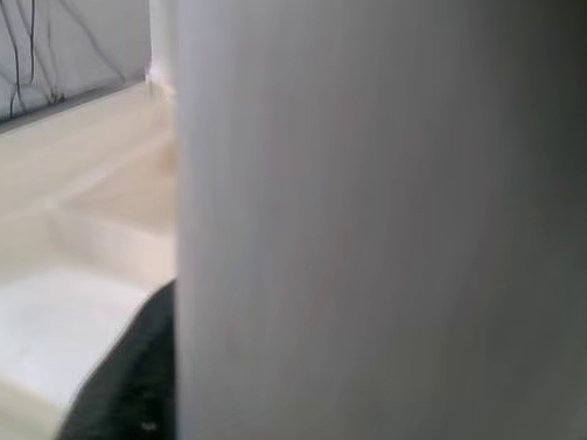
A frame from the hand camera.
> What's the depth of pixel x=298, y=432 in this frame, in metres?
Roughly 0.064 metres
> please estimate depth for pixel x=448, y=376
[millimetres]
Roughly 60 millimetres
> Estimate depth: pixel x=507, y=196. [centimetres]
Roughly 5.1 centimetres
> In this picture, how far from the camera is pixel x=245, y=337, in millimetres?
Roughly 63 millimetres
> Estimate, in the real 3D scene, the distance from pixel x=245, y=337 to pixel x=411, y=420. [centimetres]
Roughly 2.4 centimetres
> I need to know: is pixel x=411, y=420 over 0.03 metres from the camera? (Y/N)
Y
